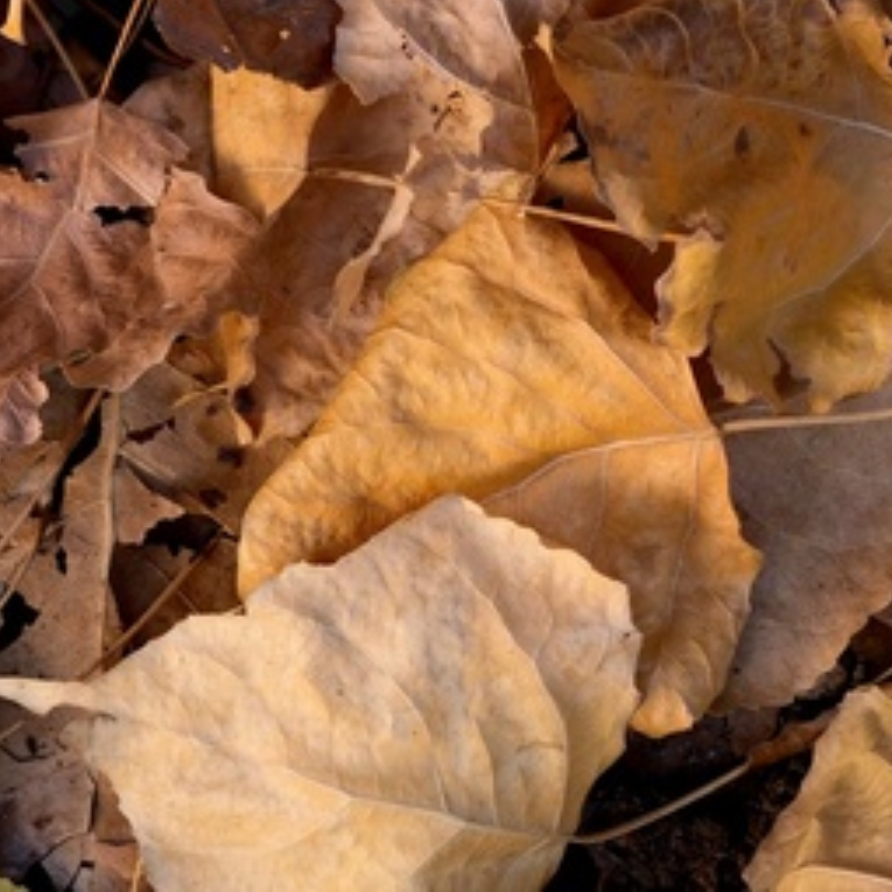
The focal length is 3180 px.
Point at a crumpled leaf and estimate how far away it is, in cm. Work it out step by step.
Pixel: (533, 446)
Edge pixels: (372, 348), (750, 578)
Size in pixels = √((750 − 372)² + (578 − 348)²) = 442 px
Physical size ≈ 4.9 cm
Depth = focal length × physical size / size in pixels = 3180 × 4.9 / 442 = 35.3 cm
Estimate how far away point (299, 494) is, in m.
0.347
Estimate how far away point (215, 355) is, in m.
0.372
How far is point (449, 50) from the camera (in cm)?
34.6
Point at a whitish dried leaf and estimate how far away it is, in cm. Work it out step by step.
Pixel: (369, 715)
Edge pixels: (96, 764), (627, 659)
Size in pixels = √((627 − 96)² + (764 − 659)²) = 541 px
Physical size ≈ 5.8 cm
Depth = focal length × physical size / size in pixels = 3180 × 5.8 / 541 = 34.1 cm
